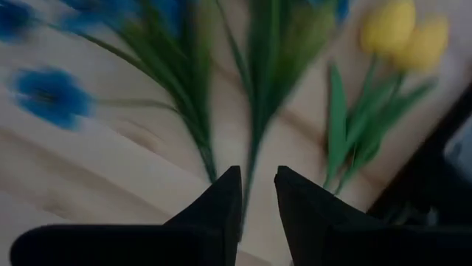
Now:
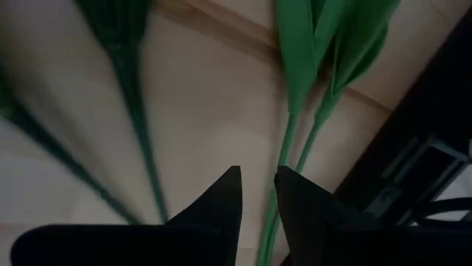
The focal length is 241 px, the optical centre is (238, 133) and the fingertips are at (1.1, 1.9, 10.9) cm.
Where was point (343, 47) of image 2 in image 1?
[358, 147]
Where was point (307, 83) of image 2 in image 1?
[339, 161]
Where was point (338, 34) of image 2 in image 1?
[358, 141]
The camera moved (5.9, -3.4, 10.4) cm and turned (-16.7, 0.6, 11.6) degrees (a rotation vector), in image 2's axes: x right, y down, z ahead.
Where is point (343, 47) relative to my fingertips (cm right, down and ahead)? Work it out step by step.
Match in image 1: (358, 147)
Lens distortion: small, but the parallax is too slight for a reliable depth
Depth by eye ≈ 11.8 cm
Right of the camera = (x - centre x) * depth / focal length = (343 - 238) * 11.8 / 241 = 5.1 cm
Down from the camera = (y - centre y) * depth / focal length = (47 - 133) * 11.8 / 241 = -4.2 cm
From the fingertips = (right, down, depth) - fingertips = (5.1, -4.2, 11.8) - (1.1, 1.9, 10.9) = (4.0, -6.1, 0.9) cm
Is that point where the fingertips would close? no
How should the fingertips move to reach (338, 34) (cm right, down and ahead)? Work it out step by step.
Match in image 1: (358, 141)
Lens distortion: small, but the parallax is too slight for a reliable depth
Depth by eye ≈ 11.7 cm
Right of the camera ≈ 5.0 cm
Down from the camera ≈ -4.9 cm
From the fingertips = (right, down, depth) - fingertips = (5.0, -4.9, 11.7) - (1.1, 1.9, 10.9) = (3.9, -6.8, 0.8) cm
Is that point where the fingertips would close? no
